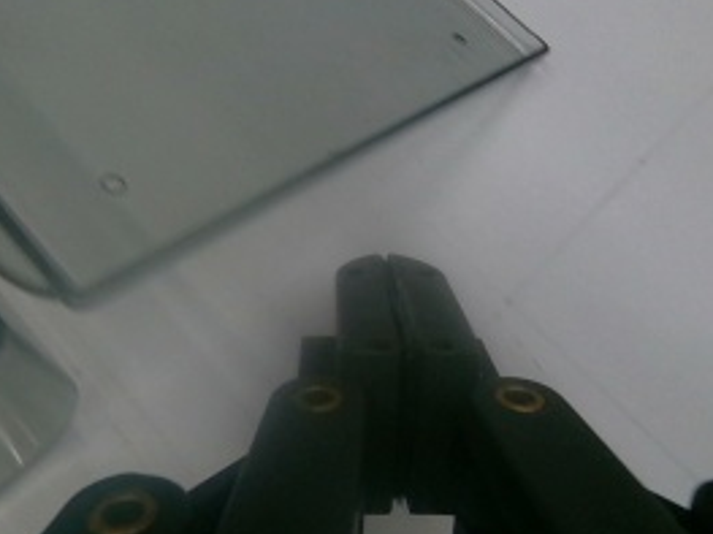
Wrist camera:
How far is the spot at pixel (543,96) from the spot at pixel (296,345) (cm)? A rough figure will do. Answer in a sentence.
The spot at pixel (543,96) and the spot at pixel (296,345) are 9 cm apart.
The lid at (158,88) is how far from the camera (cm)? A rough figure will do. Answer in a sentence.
Judging by eye, the lid at (158,88) is 12 cm from the camera.
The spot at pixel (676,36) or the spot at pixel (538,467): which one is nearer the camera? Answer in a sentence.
Comparing how far the spot at pixel (676,36) and the spot at pixel (538,467) are from the camera, the nearer is the spot at pixel (538,467).
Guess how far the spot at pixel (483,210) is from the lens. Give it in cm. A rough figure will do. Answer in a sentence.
The spot at pixel (483,210) lies at roughly 13 cm from the camera.
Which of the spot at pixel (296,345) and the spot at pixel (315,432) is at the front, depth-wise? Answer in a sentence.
Depth-wise, of the spot at pixel (296,345) and the spot at pixel (315,432), the nearer is the spot at pixel (315,432).
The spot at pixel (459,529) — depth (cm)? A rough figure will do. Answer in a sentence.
The distance from the camera to the spot at pixel (459,529) comes out to 8 cm.
